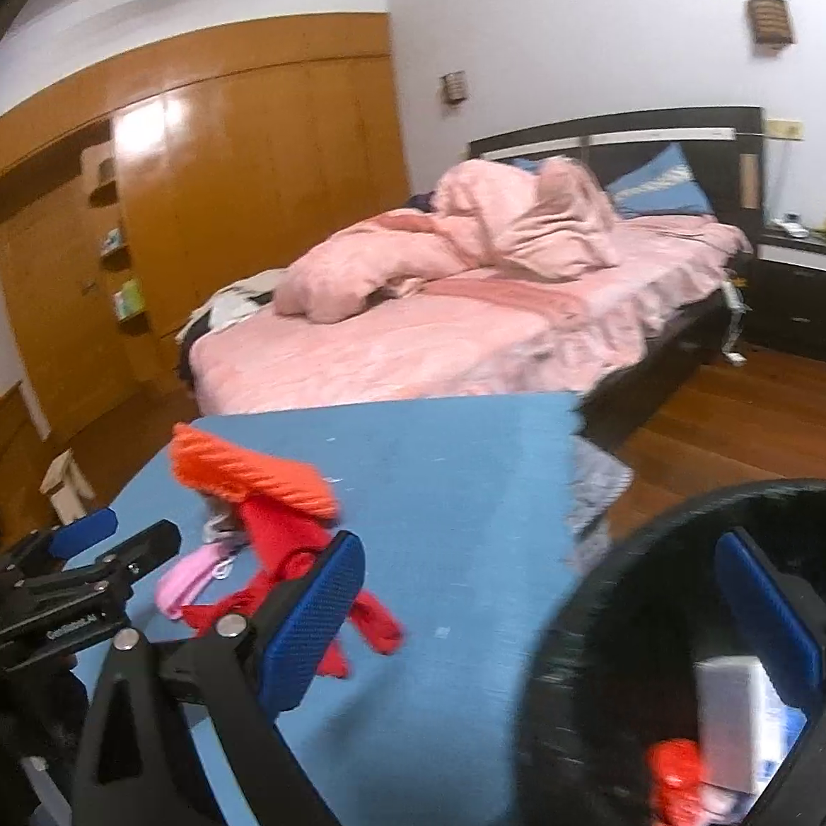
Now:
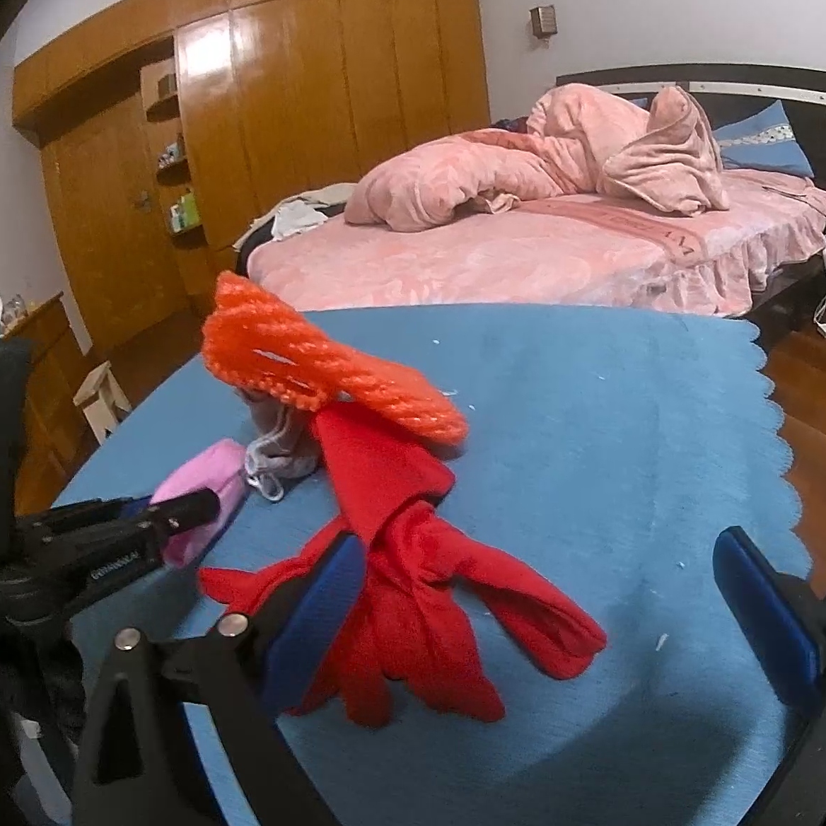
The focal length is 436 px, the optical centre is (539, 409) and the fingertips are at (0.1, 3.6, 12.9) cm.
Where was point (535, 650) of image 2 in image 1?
[370, 638]
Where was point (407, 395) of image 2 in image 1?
[296, 489]
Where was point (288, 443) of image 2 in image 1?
[231, 522]
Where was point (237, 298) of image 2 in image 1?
[189, 441]
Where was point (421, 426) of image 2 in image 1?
[307, 508]
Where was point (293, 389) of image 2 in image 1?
[227, 490]
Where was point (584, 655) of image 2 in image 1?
[394, 639]
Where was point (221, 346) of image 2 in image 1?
[182, 467]
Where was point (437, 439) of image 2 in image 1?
[318, 515]
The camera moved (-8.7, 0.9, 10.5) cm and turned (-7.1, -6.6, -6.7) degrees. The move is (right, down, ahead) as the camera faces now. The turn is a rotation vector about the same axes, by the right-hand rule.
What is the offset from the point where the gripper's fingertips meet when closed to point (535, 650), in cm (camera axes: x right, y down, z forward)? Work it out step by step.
In image 1: (370, 638)
Lens distortion: too large to triangulate
Estimated depth ≈ 14.1 cm
Right of the camera ≈ -0.1 cm
Down from the camera ≈ 8.8 cm
From the fingertips = (right, down, depth) − fingertips = (-0.1, 8.8, 14.1) − (0.1, 3.6, 12.9) = (-0.2, 5.2, 1.2) cm
Is that point where the fingertips would close? no
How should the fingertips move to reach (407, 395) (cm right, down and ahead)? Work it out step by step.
In image 1: (296, 489)
Lens distortion: too large to triangulate
Estimated depth ≈ 20.8 cm
Right of the camera ≈ -6.5 cm
Down from the camera ≈ -0.7 cm
From the fingertips = (right, down, depth) − fingertips = (-6.5, -0.7, 20.8) − (0.1, 3.6, 12.9) = (-6.6, -4.3, 7.9) cm
Is that point where the fingertips would close? no
